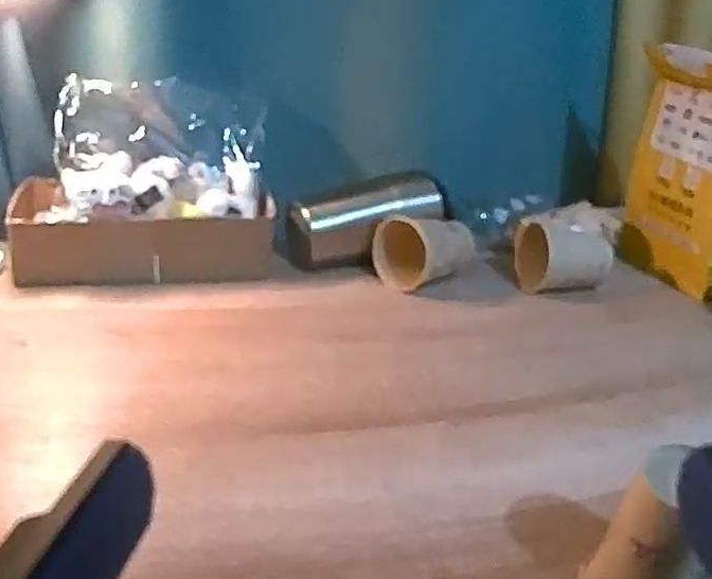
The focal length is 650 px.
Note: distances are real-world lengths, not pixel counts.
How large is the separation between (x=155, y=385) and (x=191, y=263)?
17.6cm

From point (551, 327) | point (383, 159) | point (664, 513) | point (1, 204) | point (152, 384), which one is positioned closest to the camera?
point (664, 513)

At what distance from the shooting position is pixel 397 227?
62.6 cm

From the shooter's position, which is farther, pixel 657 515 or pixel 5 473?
pixel 5 473

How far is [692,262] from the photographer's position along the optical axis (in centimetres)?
63.5

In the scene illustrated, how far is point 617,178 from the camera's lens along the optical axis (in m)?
0.802

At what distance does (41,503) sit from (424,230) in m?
0.407

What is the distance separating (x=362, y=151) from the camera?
2.379 ft

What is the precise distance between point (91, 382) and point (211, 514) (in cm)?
16.2

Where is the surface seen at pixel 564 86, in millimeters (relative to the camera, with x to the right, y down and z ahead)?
(253, -249, 743)

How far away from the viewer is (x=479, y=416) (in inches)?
17.58

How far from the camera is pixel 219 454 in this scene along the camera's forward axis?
39.0 cm

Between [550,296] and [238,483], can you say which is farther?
[550,296]

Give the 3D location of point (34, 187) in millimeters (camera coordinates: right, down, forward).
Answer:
(-337, -103, 615)

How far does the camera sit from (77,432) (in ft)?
1.278

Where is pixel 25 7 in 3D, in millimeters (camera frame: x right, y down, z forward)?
(-326, -267, 531)

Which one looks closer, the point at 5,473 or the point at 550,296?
the point at 5,473

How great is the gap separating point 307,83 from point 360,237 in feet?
0.589

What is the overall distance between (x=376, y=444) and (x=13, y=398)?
0.257m

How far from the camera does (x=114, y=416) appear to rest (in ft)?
1.345

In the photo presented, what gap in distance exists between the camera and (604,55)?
741 mm

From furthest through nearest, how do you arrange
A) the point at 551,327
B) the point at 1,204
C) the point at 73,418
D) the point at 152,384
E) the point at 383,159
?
1. the point at 383,159
2. the point at 1,204
3. the point at 551,327
4. the point at 152,384
5. the point at 73,418

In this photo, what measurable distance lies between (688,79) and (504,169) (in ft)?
0.809
